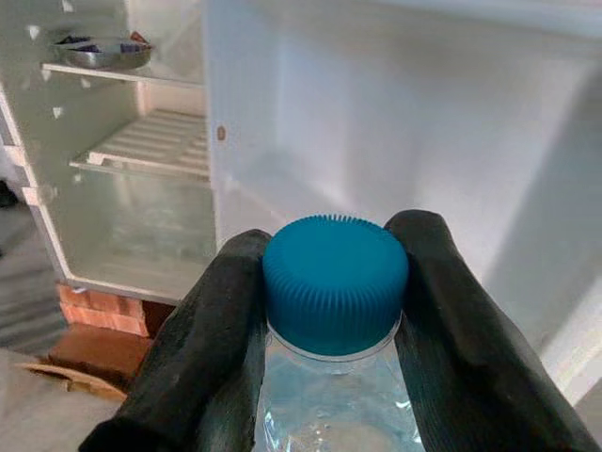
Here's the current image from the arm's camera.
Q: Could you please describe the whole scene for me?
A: Two dark gripper fingers are holding a clear bottle with a blue cap in front of an open, pale cabinet that looks like a refrigerator. A shiny metal dish sits on an upper shelf inside it. Reddish bricks can be seen beneath the cabinet on the left.
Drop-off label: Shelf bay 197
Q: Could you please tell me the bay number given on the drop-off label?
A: Bay 197
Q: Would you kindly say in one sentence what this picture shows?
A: A gripper holds a clear, blue-capped bottle in front of an open, shelved cabinet that looks like a refrigerator.
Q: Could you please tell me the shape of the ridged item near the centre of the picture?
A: It is a short, round cylinder.
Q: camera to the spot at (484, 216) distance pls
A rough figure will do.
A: 10 inches
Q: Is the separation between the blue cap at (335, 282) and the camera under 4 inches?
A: yes
